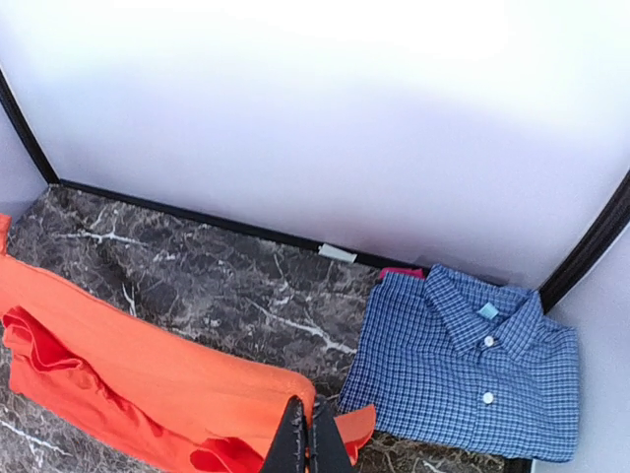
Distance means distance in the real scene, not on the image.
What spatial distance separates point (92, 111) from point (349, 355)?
2.047ft

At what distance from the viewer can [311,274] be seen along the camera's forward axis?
20.68 inches

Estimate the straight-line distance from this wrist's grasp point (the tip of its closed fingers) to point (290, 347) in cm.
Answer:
37.1

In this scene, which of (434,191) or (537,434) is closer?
(537,434)

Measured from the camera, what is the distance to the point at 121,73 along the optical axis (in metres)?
0.436

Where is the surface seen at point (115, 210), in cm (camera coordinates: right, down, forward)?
(-40.7, -5.7, 64.0)

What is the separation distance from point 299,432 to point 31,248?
0.803 meters

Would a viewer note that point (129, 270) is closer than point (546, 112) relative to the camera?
No

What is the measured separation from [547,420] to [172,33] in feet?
2.186

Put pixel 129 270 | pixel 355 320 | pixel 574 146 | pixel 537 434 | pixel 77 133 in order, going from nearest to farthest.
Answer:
pixel 537 434 → pixel 574 146 → pixel 355 320 → pixel 129 270 → pixel 77 133

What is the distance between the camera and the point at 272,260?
1.789 feet

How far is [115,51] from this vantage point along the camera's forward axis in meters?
0.406

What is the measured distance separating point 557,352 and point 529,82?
1.063 feet

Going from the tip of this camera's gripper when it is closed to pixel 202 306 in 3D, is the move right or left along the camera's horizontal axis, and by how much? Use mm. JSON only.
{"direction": "left", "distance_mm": 160}

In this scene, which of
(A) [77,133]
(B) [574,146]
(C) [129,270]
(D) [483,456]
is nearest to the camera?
(B) [574,146]

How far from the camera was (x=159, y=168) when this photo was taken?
586 millimetres

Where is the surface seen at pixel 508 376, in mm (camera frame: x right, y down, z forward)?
(238, 164, 324)

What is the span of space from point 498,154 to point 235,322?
16.57 inches

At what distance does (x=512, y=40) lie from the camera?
0.248 metres

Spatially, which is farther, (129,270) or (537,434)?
(129,270)

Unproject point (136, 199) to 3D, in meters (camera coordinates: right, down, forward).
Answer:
(-0.371, -0.082, 0.671)

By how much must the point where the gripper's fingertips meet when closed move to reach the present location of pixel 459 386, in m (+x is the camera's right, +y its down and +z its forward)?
(0.169, 0.114, 0.229)

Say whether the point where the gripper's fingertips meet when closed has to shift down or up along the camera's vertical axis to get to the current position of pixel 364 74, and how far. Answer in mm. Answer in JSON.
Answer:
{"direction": "up", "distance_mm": 231}

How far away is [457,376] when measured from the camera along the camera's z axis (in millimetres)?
334

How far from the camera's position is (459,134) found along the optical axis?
13.86 inches

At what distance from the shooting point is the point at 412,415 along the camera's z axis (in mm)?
309

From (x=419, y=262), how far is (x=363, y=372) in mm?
262
